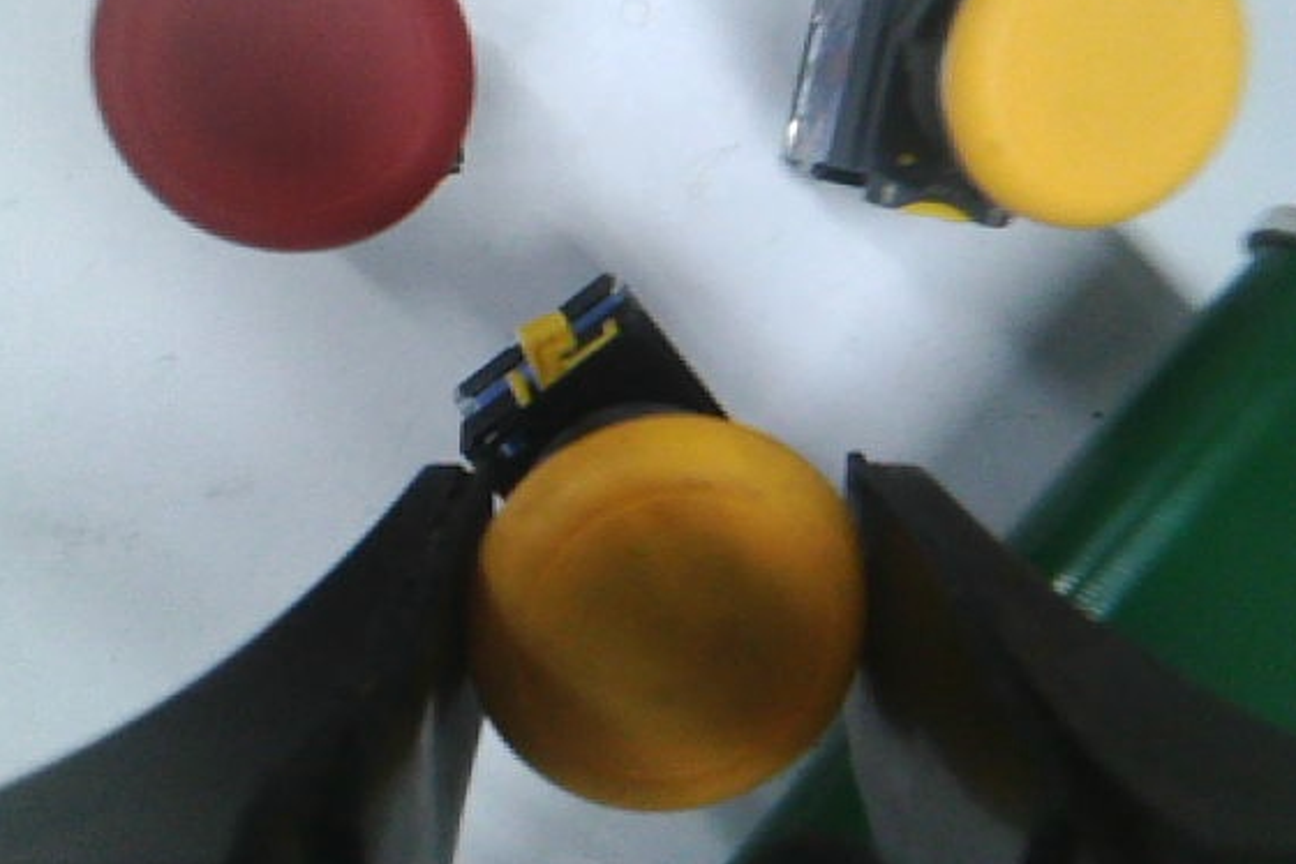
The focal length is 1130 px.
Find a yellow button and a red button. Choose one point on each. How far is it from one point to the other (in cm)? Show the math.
Yellow button: pixel (1093, 56), depth ≈ 13.5 cm
Red button: pixel (282, 72), depth ≈ 11.6 cm
Offset in the image plane ≈ 9.0 cm
Depth offset = 13.5 - 11.6 = 1.9 cm
Total distance = √(offset in the image plane² + depth offset²) = √(9.0² + 1.9²) = 9.2 cm
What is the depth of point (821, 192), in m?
0.210
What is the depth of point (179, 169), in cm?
11.6
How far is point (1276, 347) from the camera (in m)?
0.156
